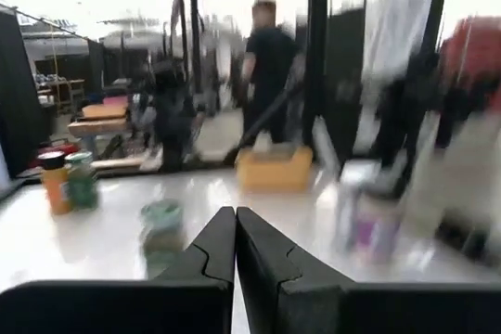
Operator: Whats the length of the green-lidded jar at pixel [83, 193]
(Unit: mm) Leave out the unit.
Robot: 110
Operator: From the green lid at pixel [79, 158], how far is the green-lidded jar at pixel [83, 193] (mm)? Leave out the unit.
Robot: 67
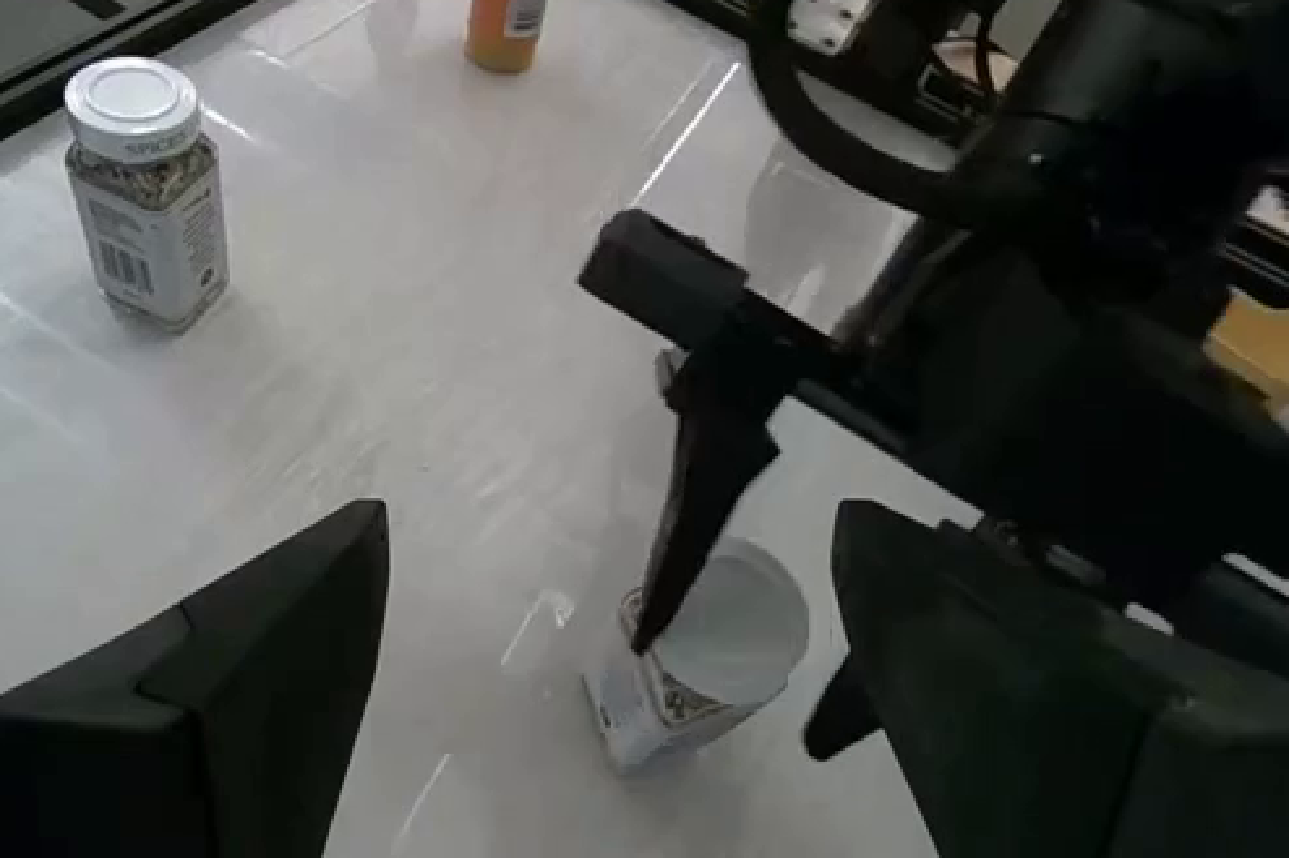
Operator: Whats the length of the white-capped jar at pixel [139, 152]
(Unit: mm) Leave out the unit.
Robot: 111
Operator: From the white-capped jar at pixel [139, 152], how far is the lid at pixel [129, 97] (mm)? Leave out the unit.
Robot: 21
